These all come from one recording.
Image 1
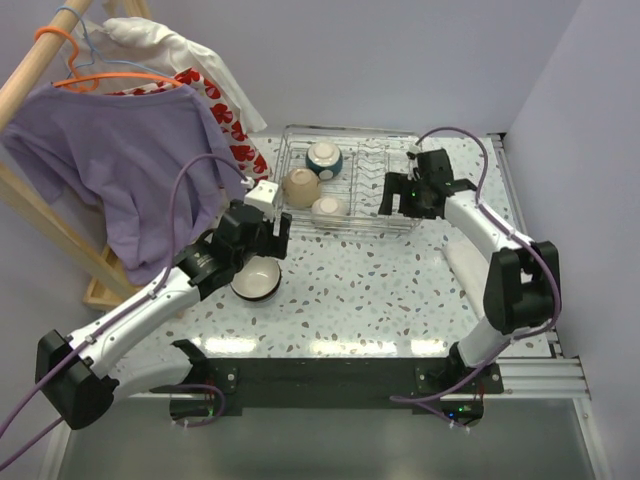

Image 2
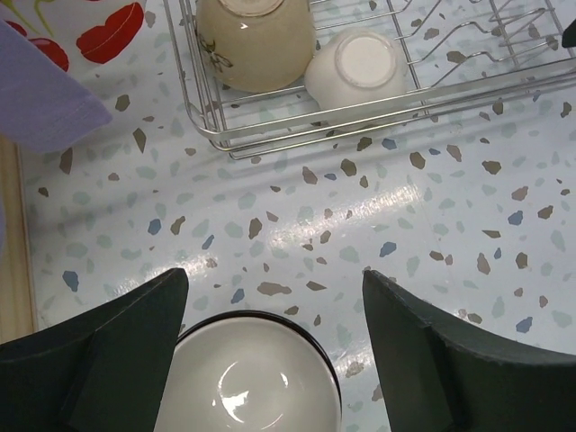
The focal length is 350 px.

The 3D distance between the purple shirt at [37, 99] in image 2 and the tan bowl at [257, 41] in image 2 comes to 175 millimeters.
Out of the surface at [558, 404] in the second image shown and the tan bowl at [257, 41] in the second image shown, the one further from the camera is the tan bowl at [257, 41] in the second image shown.
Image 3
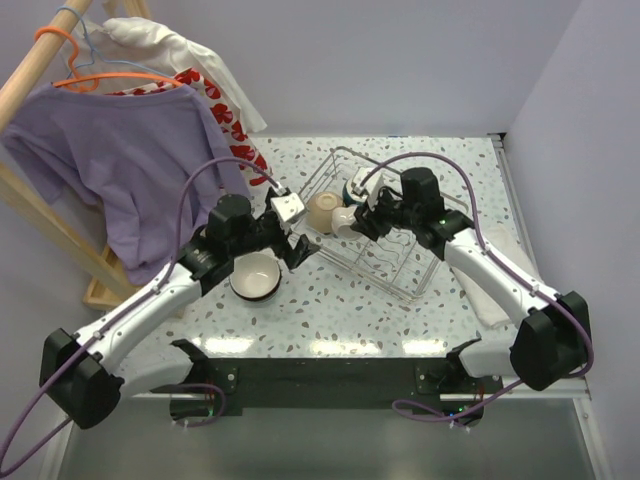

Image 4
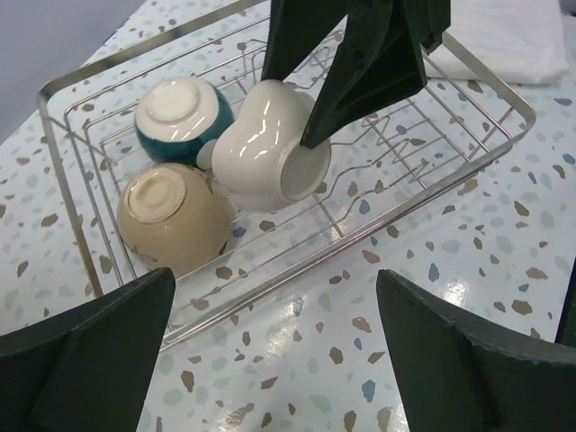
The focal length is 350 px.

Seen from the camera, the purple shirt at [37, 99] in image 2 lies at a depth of 184 millimeters.
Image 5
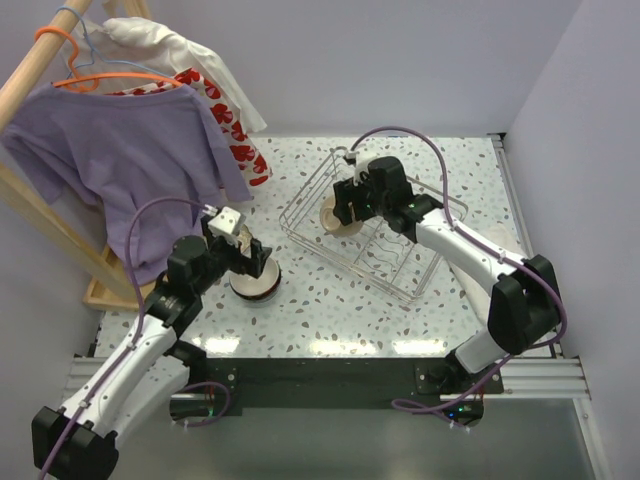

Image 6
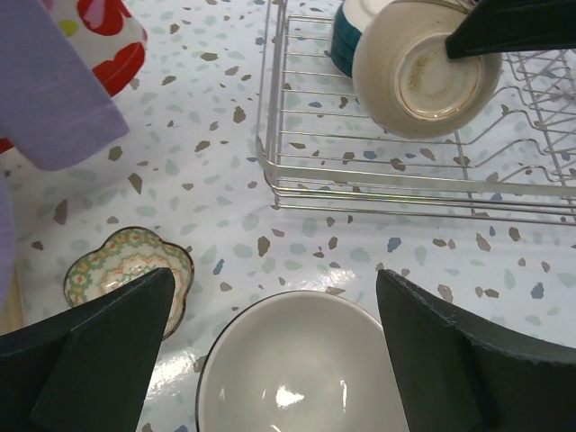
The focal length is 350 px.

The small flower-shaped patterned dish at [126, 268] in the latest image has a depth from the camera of 309 millimeters.
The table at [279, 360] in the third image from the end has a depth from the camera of 342 millimeters.
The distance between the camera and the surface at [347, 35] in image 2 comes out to 302 millimeters.
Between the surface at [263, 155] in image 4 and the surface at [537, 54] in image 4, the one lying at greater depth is the surface at [537, 54] in image 4.
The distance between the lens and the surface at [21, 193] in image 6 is 342 millimeters.
